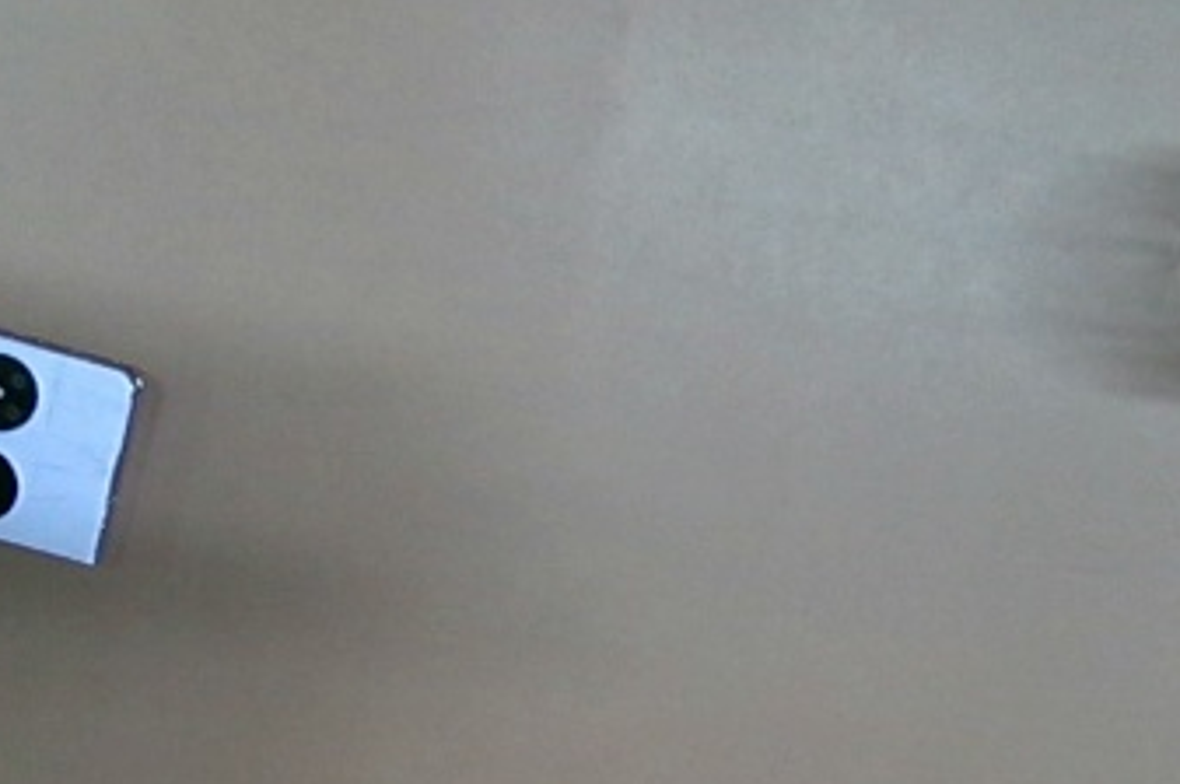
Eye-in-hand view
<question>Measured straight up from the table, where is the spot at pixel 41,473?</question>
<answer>15 millimeters</answer>
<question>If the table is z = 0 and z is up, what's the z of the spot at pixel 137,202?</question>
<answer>0 millimeters</answer>
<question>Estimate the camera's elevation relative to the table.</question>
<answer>578 millimeters</answer>
